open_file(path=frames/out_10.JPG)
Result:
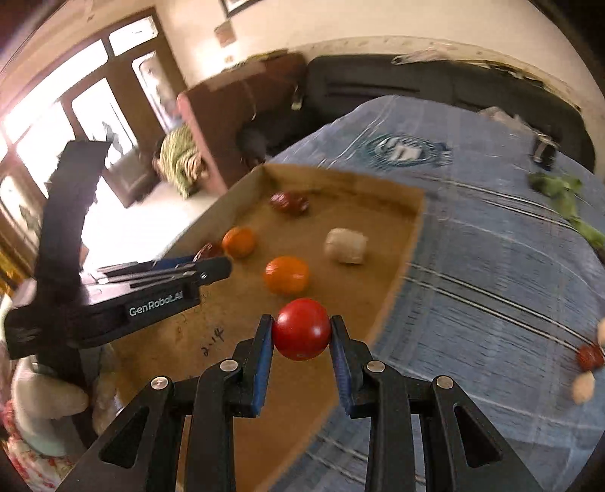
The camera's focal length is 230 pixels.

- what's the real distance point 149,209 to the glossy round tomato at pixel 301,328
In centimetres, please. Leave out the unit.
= 273.5
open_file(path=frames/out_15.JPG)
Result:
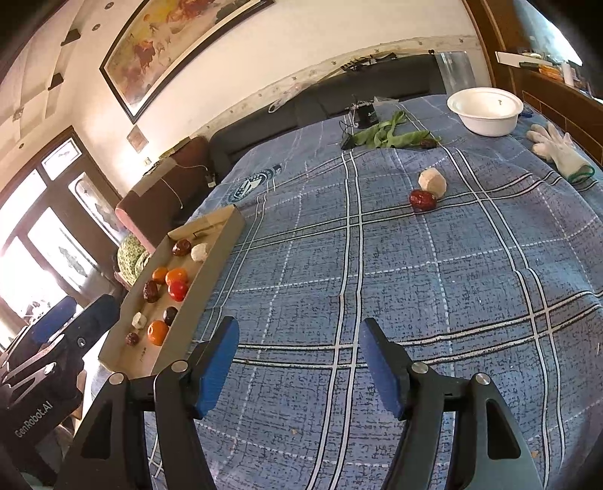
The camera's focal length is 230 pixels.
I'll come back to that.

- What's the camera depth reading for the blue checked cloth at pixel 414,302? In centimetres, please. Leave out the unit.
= 15.8
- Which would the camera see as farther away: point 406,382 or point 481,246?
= point 481,246
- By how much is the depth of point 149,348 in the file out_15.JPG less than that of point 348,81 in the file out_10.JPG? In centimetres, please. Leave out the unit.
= 80.7
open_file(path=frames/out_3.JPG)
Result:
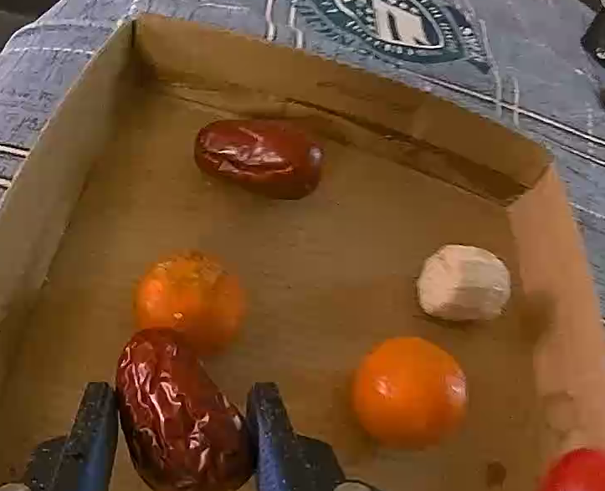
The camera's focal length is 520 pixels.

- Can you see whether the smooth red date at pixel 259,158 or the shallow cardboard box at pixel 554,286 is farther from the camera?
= shallow cardboard box
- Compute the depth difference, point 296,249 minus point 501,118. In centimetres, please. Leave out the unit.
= -11.0
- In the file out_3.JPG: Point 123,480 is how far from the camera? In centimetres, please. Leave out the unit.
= 12.2
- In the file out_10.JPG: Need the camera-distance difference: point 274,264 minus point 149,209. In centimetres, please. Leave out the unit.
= -199.2
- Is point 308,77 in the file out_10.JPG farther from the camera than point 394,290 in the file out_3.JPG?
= yes
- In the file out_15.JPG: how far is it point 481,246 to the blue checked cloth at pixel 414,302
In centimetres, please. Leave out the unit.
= 8.4
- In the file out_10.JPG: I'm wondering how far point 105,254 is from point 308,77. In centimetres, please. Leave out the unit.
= 259.1
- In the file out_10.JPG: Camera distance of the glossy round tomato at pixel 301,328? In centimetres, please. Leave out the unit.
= 10.4
